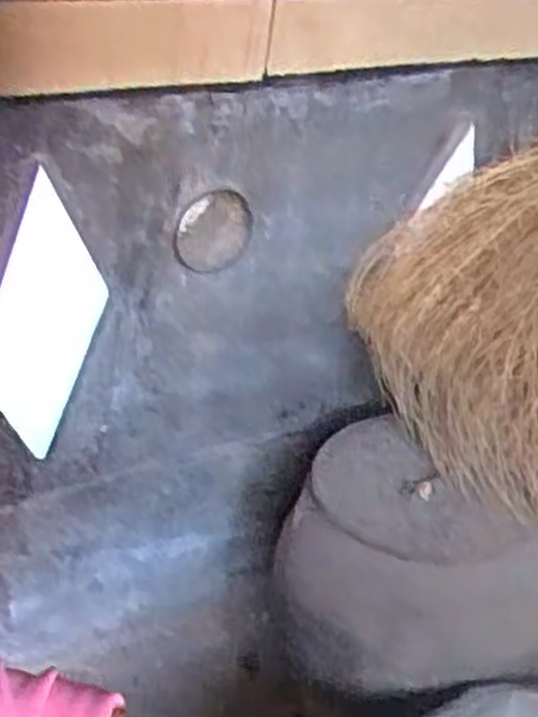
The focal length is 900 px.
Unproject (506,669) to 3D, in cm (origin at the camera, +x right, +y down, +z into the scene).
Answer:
(24.4, 32.0, 90.2)

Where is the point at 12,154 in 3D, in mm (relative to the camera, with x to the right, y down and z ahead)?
(-205, -161, 740)

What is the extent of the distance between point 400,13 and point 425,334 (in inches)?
12.21

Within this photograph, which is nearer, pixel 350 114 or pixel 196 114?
pixel 196 114

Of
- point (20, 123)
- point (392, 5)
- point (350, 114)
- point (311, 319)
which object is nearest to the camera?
point (20, 123)

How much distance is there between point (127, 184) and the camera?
2.673 ft

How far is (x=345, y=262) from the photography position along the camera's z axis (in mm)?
1027

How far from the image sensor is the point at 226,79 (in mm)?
793

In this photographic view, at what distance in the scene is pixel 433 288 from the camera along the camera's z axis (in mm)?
958

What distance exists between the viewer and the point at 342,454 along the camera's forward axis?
3.359 feet

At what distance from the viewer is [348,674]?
38.24 inches

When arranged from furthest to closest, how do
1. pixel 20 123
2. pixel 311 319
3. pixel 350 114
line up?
pixel 311 319
pixel 350 114
pixel 20 123

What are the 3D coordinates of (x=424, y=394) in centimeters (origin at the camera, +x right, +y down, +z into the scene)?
(16.3, 3.9, 95.1)

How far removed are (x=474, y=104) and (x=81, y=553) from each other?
673 millimetres

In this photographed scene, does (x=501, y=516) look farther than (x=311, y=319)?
No

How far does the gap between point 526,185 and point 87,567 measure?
26.44 inches

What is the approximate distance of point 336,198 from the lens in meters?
0.980

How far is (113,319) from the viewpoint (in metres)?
0.882

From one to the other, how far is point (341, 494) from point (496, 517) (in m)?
0.182

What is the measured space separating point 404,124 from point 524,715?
634 millimetres

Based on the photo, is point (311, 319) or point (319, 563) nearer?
point (319, 563)

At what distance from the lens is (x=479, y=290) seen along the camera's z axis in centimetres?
94.5

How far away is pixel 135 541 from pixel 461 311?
489mm
